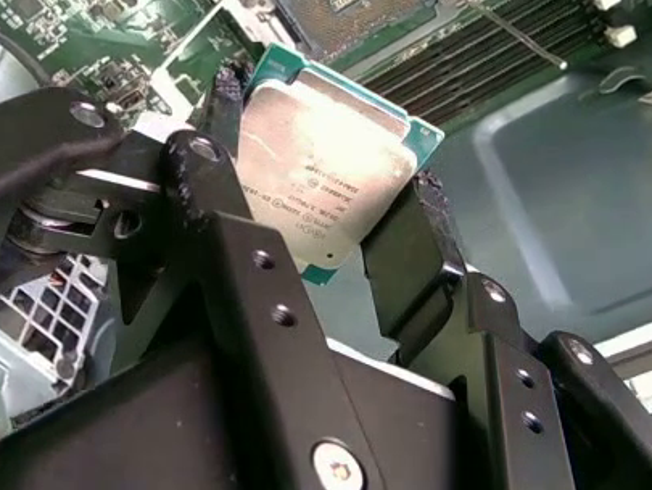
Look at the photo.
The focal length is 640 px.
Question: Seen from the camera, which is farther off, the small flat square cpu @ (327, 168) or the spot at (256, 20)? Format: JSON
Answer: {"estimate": "spot at (256, 20)"}

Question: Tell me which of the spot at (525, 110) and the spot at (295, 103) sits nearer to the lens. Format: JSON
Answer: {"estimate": "spot at (295, 103)"}

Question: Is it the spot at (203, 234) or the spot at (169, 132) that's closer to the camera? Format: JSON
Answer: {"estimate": "spot at (203, 234)"}

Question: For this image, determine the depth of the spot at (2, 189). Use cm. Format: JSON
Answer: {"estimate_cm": 8.0}

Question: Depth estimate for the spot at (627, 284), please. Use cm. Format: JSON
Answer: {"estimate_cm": 21.6}

